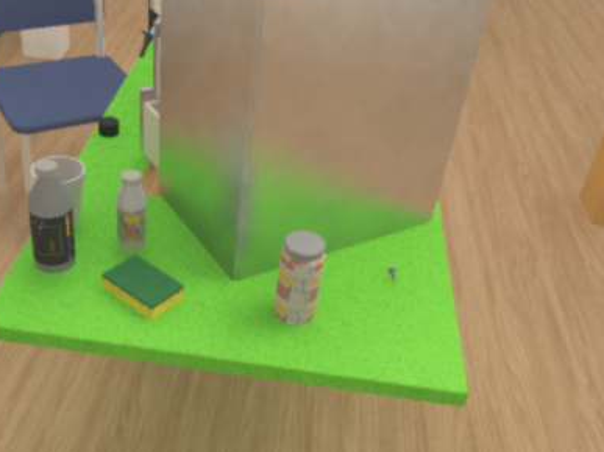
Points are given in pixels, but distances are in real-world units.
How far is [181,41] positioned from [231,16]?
170 mm

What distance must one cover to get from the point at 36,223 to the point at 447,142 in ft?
2.251

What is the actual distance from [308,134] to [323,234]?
0.209 m

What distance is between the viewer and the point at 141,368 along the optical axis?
2.045 metres

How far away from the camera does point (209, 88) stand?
1.111 meters

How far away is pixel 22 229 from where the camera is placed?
247.7 centimetres

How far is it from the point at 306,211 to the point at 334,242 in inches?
4.28

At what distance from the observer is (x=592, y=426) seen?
2.091 meters

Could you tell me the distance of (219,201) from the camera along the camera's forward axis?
1.176 m

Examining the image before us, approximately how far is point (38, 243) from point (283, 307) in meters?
0.386

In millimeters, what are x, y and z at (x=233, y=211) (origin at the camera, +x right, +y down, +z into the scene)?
(-104, -22, 1143)

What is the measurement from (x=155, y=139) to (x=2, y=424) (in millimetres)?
914

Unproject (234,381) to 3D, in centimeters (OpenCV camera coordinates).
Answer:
(-18.3, 42.2, 205.3)

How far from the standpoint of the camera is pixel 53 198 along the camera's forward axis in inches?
43.17

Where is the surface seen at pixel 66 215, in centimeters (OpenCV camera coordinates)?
(-35.4, -1.5, 112.2)

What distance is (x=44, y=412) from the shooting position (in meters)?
1.881

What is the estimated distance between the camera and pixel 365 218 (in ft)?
4.273

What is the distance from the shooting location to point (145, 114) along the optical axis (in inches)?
55.47
